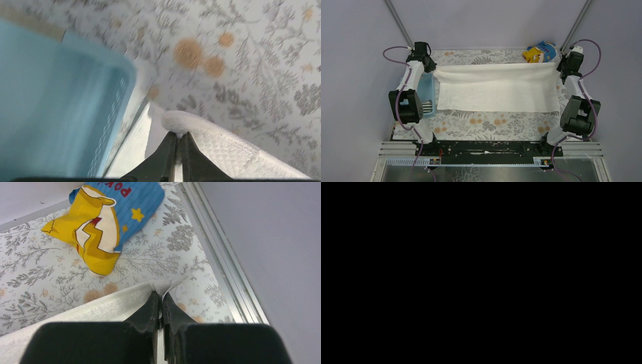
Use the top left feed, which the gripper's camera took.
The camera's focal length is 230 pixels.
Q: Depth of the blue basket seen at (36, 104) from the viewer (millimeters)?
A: approximately 274 millimeters
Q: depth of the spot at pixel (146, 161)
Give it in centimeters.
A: approximately 9.4 centimeters
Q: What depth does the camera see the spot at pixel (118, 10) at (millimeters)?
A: approximately 274 millimeters
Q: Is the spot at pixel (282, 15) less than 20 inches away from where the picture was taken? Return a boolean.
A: true
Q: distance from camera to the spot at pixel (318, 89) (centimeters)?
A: approximately 34.6 centimeters
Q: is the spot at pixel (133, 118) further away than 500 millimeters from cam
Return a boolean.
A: false
